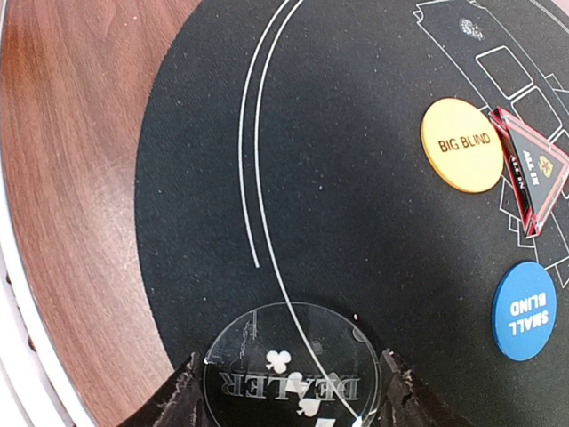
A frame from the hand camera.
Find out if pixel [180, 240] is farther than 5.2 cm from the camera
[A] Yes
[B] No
[A] Yes

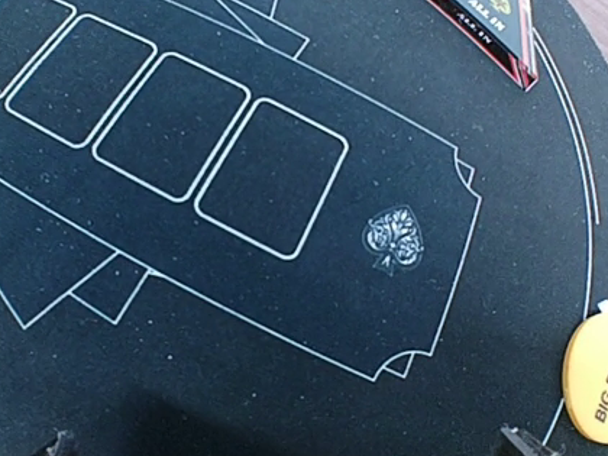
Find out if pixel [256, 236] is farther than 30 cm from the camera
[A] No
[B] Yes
[A] No

